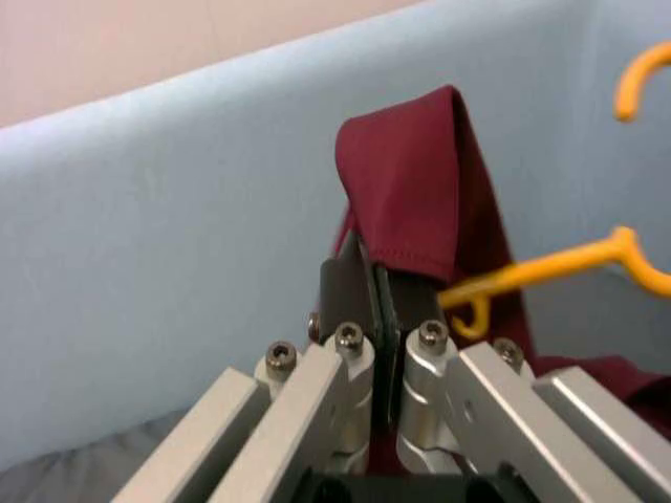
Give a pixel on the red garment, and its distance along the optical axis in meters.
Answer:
[419,178], 0.124 meters

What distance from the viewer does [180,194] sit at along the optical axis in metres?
0.496

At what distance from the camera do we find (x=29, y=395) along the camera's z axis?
532 mm

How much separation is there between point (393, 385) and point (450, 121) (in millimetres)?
77

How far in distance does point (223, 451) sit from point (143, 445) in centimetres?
57.5

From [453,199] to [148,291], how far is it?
522mm

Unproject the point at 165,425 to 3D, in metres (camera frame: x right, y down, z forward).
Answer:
(-0.278, 0.214, 0.561)

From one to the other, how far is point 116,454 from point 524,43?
774 millimetres

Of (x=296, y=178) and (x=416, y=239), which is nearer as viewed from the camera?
(x=416, y=239)

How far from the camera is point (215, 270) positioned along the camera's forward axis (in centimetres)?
53.8

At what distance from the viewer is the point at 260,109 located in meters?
0.482

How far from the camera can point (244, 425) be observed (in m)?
0.073

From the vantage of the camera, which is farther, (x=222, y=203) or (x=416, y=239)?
(x=222, y=203)

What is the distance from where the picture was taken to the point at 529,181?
1.869ft

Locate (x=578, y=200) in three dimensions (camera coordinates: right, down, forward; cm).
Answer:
(39.8, -6.5, 54.5)

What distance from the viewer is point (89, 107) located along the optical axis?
0.461 metres

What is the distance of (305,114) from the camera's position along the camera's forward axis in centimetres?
49.6
